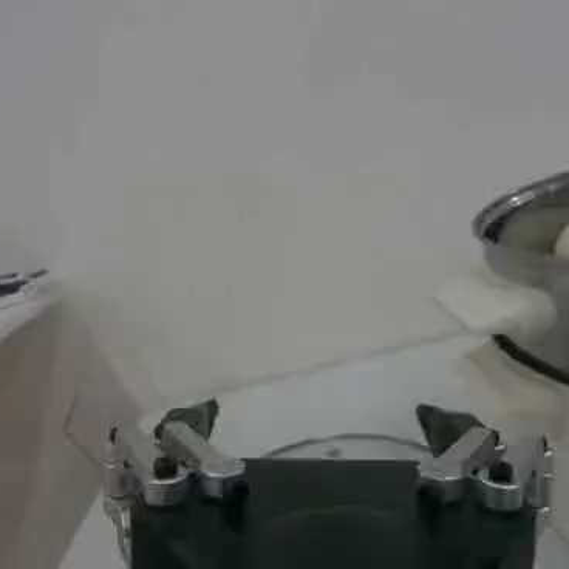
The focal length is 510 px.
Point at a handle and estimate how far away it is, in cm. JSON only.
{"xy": [498, 306], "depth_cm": 27.9}
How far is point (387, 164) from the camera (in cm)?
63.2
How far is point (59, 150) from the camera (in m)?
0.648
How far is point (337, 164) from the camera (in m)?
0.636
